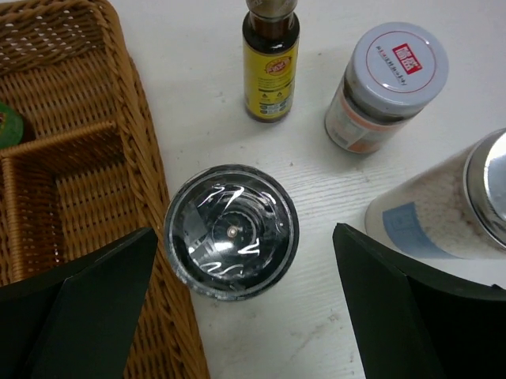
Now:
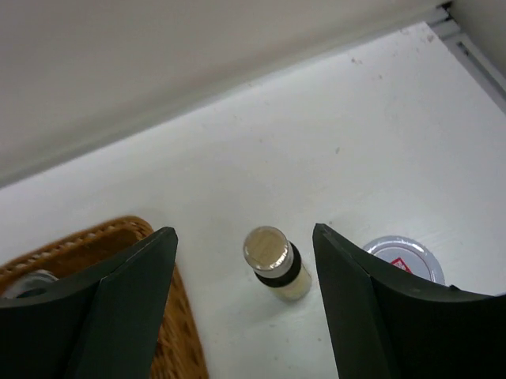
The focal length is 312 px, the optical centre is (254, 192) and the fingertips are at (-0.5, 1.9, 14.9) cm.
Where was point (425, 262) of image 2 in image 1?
[433, 53]
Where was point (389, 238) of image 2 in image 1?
[395, 26]
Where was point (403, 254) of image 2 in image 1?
[410, 40]
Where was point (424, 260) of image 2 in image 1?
[432, 50]
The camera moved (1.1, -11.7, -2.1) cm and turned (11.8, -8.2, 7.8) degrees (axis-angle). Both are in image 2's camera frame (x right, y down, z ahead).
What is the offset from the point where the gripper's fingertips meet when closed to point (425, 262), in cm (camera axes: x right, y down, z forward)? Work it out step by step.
Same point in image 1: (433, 53)
Lens distortion: small
With the camera's turn undone = (433, 53) rotated by (-11.8, 8.2, -7.8) degrees = (463, 90)
Disparity in y = 90 − 262 = -172 px
Pixels from centre = 90 − 192 = -102 px
Depth = (focal length × move down − pixels from centre × move ahead) ÷ disparity = (312 × (-11.7) − (-102) × (-2.1)) ÷ (-172) = (-3650.4 − 214.2) ÷ (-172) = -3864.6 ÷ (-172) = 22.5 cm
Right of the camera = (x − centre x) × depth ÷ focal length = (425 − 254) × 22.5 ÷ 312 = 12.3 cm
Down from the camera = (y − centre y) × depth ÷ focal length = (262 − 192) × 22.5 ÷ 312 = 5.0 cm
From the fingertips = (right, down, depth) − fingertips = (12.3, 5.0, 22.5) − (-0.5, 1.9, 14.9) = (12.8, 3.1, 7.6) cm
Between the fingers? no
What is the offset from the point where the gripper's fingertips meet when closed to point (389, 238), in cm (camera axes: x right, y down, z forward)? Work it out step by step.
Same point in image 1: (395, 26)
Lens distortion: small
With the camera's turn undone = (395, 26) rotated by (-11.8, 8.2, -7.8) degrees = (417, 73)
Disparity in y = 73 − 238 = -165 px
Pixels from centre = 73 − 192 = -119 px
Depth = (focal length × move down − pixels from centre × move ahead) ÷ disparity = (312 × (-11.7) − (-119) × (-2.1)) ÷ (-165) = (-3650.4 − 249.9) ÷ (-165) = -3900.3 ÷ (-165) = 23.6 cm
Right of the camera = (x − centre x) × depth ÷ focal length = (389 − 254) × 23.6 ÷ 312 = 10.2 cm
Down from the camera = (y − centre y) × depth ÷ focal length = (238 − 192) × 23.6 ÷ 312 = 3.5 cm
From the fingertips = (right, down, depth) − fingertips = (10.2, 3.5, 23.6) − (-0.5, 1.9, 14.9) = (10.7, 1.6, 8.7) cm
Between the fingers? no
